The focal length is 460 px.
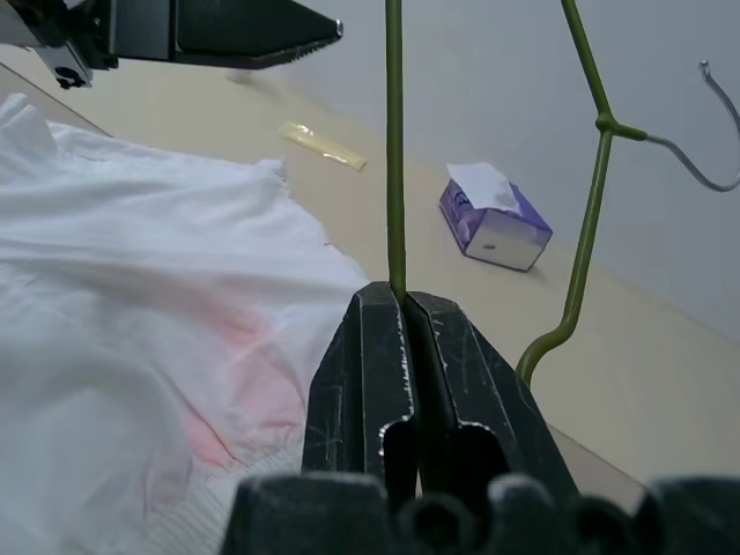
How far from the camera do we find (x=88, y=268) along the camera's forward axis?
0.871 ft

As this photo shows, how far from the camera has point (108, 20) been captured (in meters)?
0.133

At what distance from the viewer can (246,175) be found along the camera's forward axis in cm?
42.5

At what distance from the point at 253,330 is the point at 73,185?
0.173 meters

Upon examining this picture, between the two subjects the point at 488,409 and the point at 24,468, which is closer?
the point at 488,409

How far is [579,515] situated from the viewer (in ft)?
0.167

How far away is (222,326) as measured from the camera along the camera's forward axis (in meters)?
0.273

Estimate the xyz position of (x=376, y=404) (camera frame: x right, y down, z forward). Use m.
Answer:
(0.002, 0.017, 0.061)

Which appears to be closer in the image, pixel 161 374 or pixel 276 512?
pixel 276 512

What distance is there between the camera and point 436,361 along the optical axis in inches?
2.67

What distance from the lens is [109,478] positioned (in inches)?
7.36

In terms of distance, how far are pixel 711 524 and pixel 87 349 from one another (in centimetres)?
24.5

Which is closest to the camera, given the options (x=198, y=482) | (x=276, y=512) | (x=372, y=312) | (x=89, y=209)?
(x=276, y=512)

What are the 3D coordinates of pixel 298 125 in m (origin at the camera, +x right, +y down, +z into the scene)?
(-0.092, -0.211, 0.645)

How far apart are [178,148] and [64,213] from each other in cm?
17.8

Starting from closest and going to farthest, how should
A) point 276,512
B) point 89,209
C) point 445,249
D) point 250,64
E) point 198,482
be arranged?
point 276,512 → point 250,64 → point 198,482 → point 89,209 → point 445,249

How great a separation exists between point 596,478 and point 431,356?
0.305 metres

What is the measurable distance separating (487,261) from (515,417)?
46.8 centimetres

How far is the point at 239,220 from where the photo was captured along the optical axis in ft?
1.221

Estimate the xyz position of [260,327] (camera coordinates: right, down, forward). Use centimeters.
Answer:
(-6.3, 3.2, 28.0)

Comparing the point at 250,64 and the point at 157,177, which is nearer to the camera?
the point at 250,64

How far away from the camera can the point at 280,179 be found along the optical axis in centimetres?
44.8

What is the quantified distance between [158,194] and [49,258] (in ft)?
0.354
